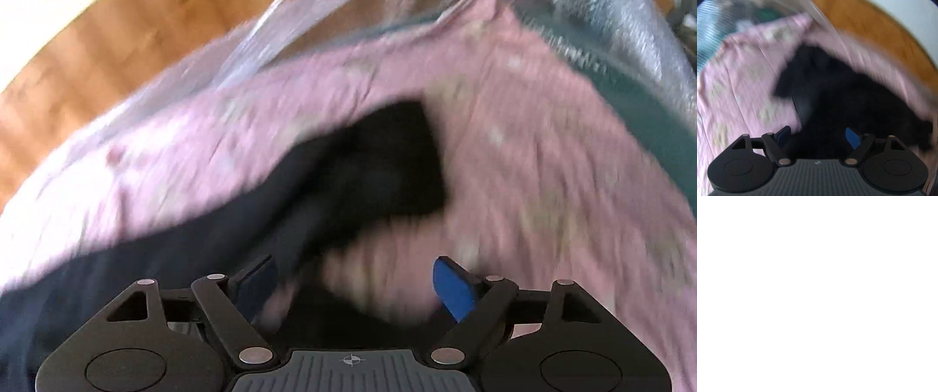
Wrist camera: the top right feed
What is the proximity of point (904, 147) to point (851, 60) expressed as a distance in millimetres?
348

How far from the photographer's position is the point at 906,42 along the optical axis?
35.5 centimetres

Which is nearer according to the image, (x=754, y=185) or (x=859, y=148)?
(x=754, y=185)

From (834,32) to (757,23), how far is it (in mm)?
324

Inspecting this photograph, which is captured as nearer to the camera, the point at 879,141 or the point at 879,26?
the point at 879,141

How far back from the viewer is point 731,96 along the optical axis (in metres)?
0.190

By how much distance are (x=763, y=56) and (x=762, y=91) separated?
0.366 feet

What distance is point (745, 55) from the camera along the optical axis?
24.5 cm

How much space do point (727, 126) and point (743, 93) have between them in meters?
0.082

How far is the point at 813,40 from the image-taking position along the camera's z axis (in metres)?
0.355

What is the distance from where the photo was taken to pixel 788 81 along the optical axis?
9.95 inches

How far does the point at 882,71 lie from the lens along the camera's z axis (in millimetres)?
399

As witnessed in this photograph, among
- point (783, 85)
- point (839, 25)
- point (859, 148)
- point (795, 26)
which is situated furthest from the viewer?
point (839, 25)

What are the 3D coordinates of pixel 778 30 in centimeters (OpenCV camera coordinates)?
(-13.7, -23.1, 29.9)

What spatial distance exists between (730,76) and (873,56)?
0.525 m

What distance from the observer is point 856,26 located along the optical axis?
389mm

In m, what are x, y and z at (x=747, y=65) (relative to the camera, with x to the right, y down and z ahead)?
(-0.189, -0.090, 0.236)

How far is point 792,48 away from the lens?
0.308m

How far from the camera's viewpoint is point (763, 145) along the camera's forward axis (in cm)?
7.9

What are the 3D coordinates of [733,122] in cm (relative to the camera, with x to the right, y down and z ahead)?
(-17.3, 4.5, 17.0)

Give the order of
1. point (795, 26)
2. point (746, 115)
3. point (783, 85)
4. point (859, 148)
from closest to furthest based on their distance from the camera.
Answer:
point (859, 148)
point (746, 115)
point (783, 85)
point (795, 26)

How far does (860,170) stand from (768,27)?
0.409 meters

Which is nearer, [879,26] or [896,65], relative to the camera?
[879,26]
